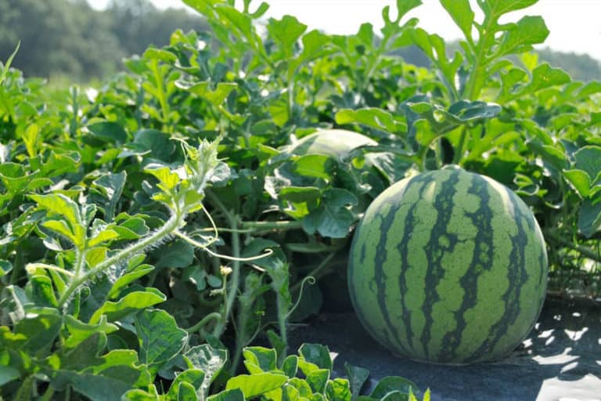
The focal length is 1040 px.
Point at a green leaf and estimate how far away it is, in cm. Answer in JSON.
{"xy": [128, 305], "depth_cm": 98.3}
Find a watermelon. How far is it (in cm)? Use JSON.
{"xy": [448, 268], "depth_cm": 122.9}
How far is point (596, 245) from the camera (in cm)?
147.9
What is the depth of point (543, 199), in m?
1.48
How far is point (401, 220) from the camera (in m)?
1.26
